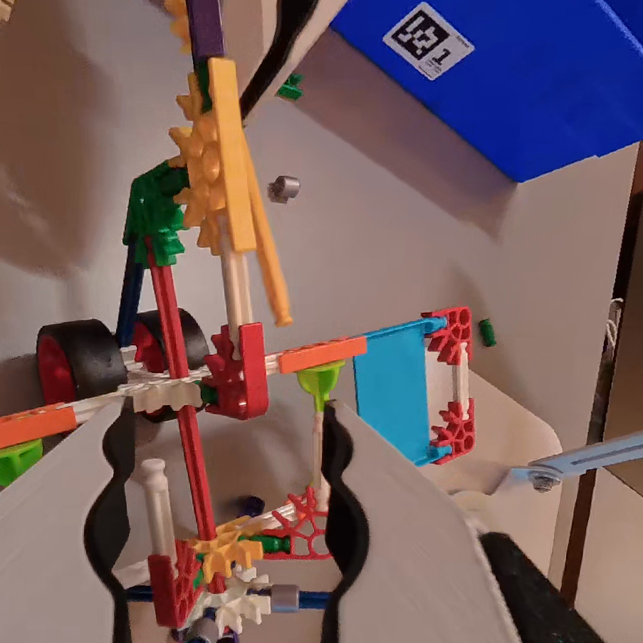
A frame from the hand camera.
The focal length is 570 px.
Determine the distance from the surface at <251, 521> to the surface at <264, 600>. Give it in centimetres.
approx 2.6 cm
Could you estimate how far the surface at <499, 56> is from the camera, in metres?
Close to 0.368 m.
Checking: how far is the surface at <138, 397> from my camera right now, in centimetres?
Roughly 14.7 cm from the viewpoint.
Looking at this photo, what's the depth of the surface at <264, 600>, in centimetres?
I'd say 16.5 cm.
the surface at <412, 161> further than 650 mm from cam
no
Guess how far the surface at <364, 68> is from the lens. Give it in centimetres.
Around 38.2 cm.
